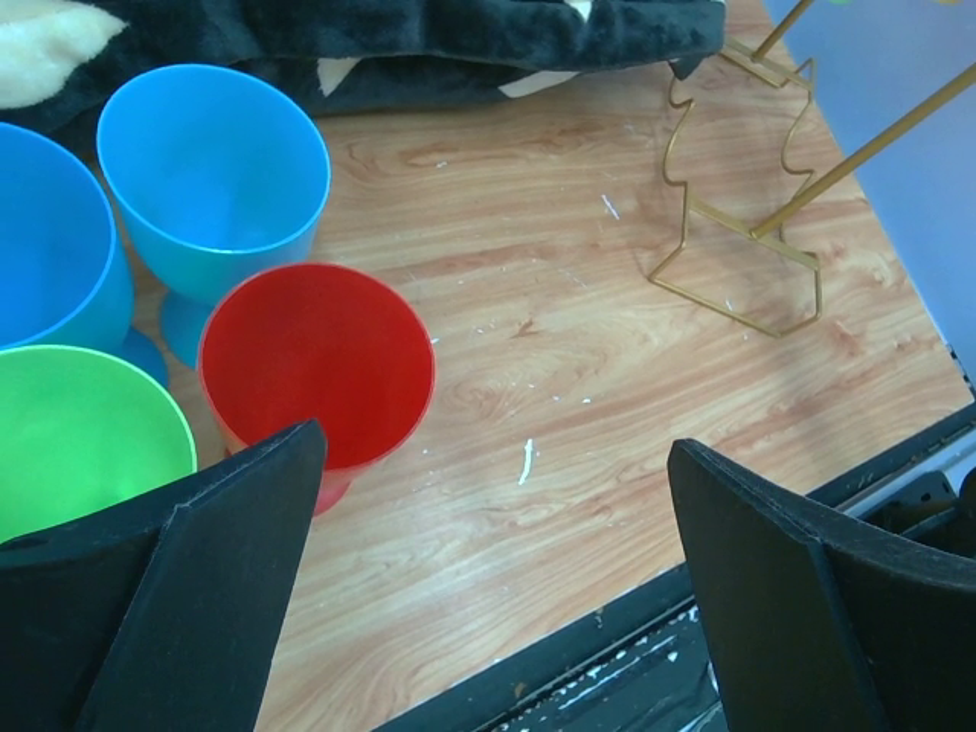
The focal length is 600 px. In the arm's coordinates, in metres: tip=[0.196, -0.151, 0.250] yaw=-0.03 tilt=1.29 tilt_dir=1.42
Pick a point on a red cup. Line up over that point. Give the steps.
Red cup: pixel (307, 342)
Where the gripper would land: (349, 543)
Error right in the image ≈ -0.045 m
Error up in the image ≈ 0.074 m
Image right, in the arm's axes = (cos(yaw), sin(yaw)) = (cos(-0.03), sin(-0.03)) = (1.000, -0.030)
Image up, in the arm's axes = (-sin(yaw), cos(yaw)) = (0.030, 1.000)
Move = error right · image right + error up · image up = -0.045 · (1.000, -0.030) + 0.074 · (0.030, 1.000) = (-0.043, 0.075) m
Target = tip + move = (0.196, -0.151) + (-0.043, 0.075) = (0.153, -0.076) m
Length of the move = √((-0.043)² + 0.075²) = 0.086 m
Lined up to begin with (within 0.02 m)? 0.086 ≥ 0.02, so no
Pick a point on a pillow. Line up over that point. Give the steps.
Pillow: pixel (337, 54)
Where the gripper would land: (349, 543)
Error right in the image ≈ -0.053 m
Error up in the image ≈ 0.247 m
Image right, in the arm's axes = (cos(yaw), sin(yaw)) = (cos(-0.03), sin(-0.03)) = (1.000, -0.030)
Image up, in the arm's axes = (-sin(yaw), cos(yaw)) = (0.030, 1.000)
Move = error right · image right + error up · image up = -0.053 · (1.000, -0.030) + 0.247 · (0.030, 1.000) = (-0.046, 0.249) m
Target = tip + move = (0.196, -0.151) + (-0.046, 0.249) = (0.150, 0.098) m
Length of the move = √((-0.046)² + 0.249²) = 0.253 m
Lined up to begin with (within 0.02 m)? 0.253 ≥ 0.02, so no
